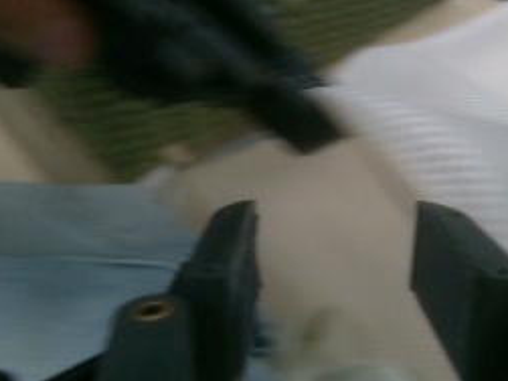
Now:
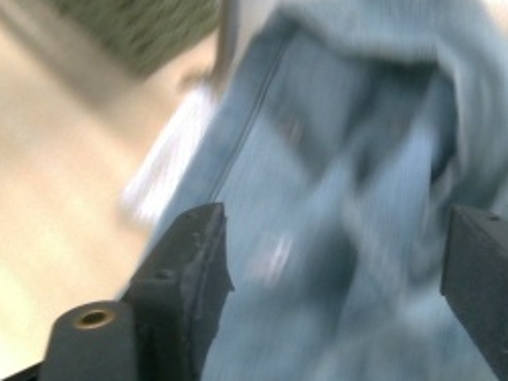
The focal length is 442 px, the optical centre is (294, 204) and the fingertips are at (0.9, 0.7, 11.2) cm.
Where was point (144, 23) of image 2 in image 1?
[130, 141]
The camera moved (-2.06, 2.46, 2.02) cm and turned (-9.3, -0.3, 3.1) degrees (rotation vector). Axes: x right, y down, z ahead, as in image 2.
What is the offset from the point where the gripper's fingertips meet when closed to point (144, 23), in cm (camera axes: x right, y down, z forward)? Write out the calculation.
In image 1: (130, 141)
Lens distortion: small
Without the rotation = (130, 141) rotated by (9.3, 0.3, -3.1) degrees = (122, 75)
Disparity in y = 75 - 23 = 52 px
Pixels from centre = 75 - 204 = -129 px
Depth = (focal length * move down - pixels from centre * move ahead) / disparity = (442 * 2.46 - (-129) * 2.02) / 52 = (1087.32 - (-260.58)) / 52 = 1347.9 / 52 = 25.9 cm
Right of the camera = (x - centre x) * depth / focal length = (144 - 294) * 25.9 / 442 = -8.8 cm
Down from the camera = (y - centre y) * depth / focal length = (23 - 204) * 25.9 / 442 = -10.6 cm
Offset = (right, down, depth) - fingertips = (-8.8, -10.6, 25.9) - (0.9, 0.7, 11.2) = (-9.7, -11.3, 14.7) cm
Is that point where the fingertips would close? no
